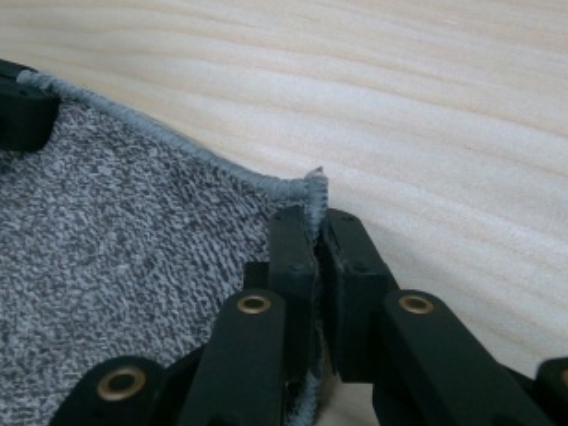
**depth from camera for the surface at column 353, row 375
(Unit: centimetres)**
7.5

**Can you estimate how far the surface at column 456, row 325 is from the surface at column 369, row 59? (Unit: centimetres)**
10.3

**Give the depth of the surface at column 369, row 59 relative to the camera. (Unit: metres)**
0.139

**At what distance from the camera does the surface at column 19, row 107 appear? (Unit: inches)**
4.6

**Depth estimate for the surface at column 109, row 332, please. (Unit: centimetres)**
9.6

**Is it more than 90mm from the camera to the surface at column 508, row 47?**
Yes

